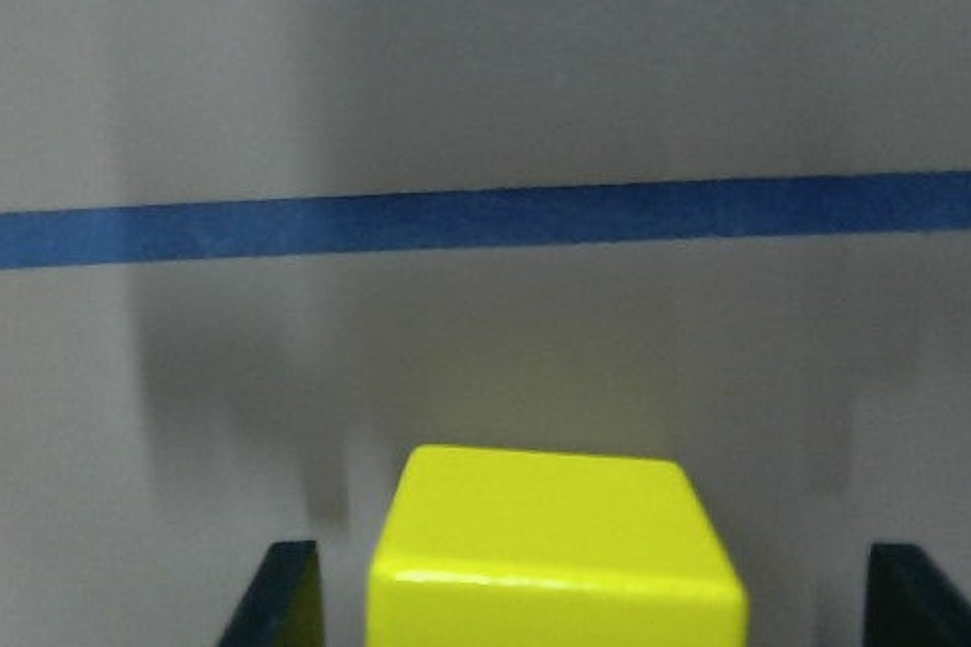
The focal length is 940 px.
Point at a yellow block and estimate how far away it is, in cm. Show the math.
Pixel: (553, 609)
Endpoints: (366, 597), (746, 597)
Apparent span = 746 - 366 = 380 px
Actual span: about 5.2 cm
Depth = focal length * actual span / apparent span = 940 * 5.2 / 380 = 12.9 cm
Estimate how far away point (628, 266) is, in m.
0.172
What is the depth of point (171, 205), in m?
0.171
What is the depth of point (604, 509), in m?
0.150
